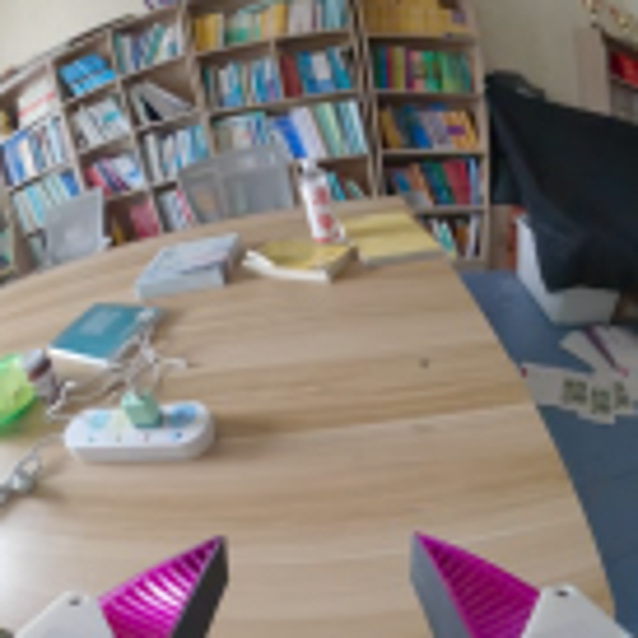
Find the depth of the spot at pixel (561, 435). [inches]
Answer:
50.1 inches
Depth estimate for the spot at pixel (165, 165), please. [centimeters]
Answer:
207.1 centimeters
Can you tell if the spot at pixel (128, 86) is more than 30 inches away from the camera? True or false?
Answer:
True
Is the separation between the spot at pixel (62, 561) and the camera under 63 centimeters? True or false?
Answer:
True
